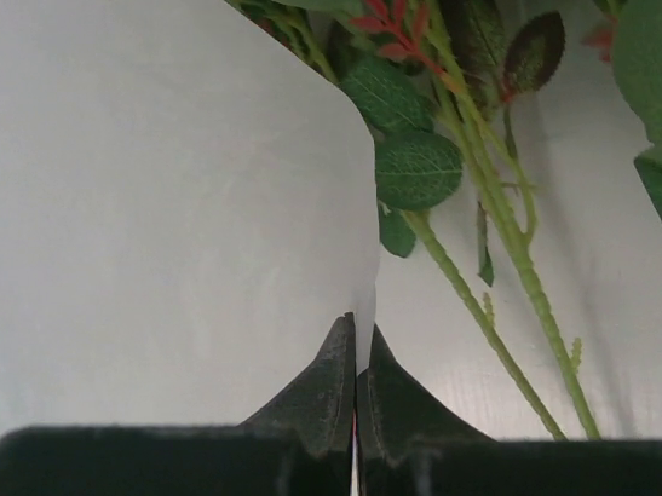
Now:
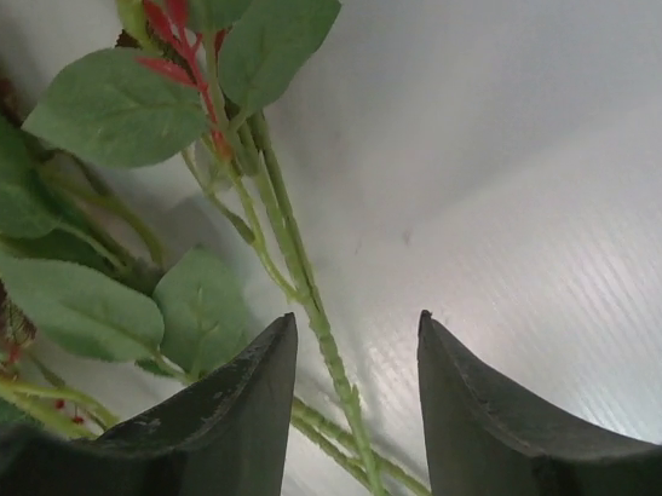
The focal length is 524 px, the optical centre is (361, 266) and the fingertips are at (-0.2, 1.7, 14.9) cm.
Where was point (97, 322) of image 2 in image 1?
out of view
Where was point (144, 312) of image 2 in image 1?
out of view
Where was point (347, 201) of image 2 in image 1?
out of view
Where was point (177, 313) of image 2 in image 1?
out of view
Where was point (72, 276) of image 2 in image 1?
out of view
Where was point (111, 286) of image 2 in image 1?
out of view
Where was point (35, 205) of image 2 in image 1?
out of view
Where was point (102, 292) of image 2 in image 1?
out of view
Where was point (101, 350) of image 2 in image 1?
[646, 117]
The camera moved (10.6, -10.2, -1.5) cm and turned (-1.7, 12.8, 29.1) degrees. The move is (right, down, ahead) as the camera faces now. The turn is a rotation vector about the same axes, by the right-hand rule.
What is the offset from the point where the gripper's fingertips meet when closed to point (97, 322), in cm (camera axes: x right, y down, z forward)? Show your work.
Match in image 1: out of view, so can't triangulate
Depth by eye ≈ 16.9 cm
Right of the camera = (x - centre x) × depth / focal length = (97 - 361) × 16.9 / 524 = -8.5 cm
Down from the camera = (y - centre y) × depth / focal length = (322 - 266) × 16.9 / 524 = 1.8 cm
Offset = (right, down, depth) - fingertips = (-8.5, 1.8, 16.9) - (-0.2, 1.7, 14.9) = (-8.3, 0.1, 2.0) cm
If I closed now, would that point be between the fingertips? no
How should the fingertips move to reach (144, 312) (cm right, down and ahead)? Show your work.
Match in image 1: out of view, so can't triangulate
Depth by eye ≈ 17.1 cm
Right of the camera = (x - centre x) × depth / focal length = (144 - 361) × 17.1 / 524 = -7.1 cm
Down from the camera = (y - centre y) × depth / focal length = (312 - 266) × 17.1 / 524 = 1.5 cm
Offset = (right, down, depth) - fingertips = (-7.1, 1.5, 17.1) - (-0.2, 1.7, 14.9) = (-6.9, -0.2, 2.2) cm
If I closed now, would that point be between the fingertips? no
